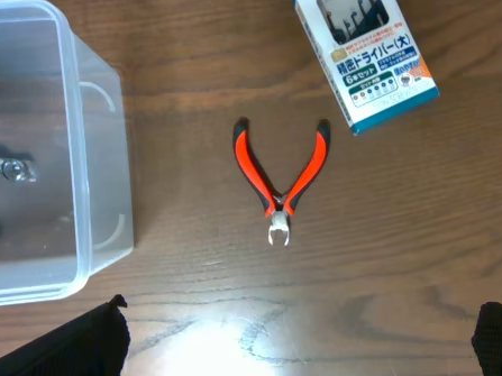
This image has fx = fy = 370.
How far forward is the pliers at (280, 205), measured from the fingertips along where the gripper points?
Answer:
approx. 214 mm
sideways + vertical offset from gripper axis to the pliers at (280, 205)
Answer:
left: 17 mm, down: 66 mm
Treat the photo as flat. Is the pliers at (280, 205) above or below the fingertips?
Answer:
above
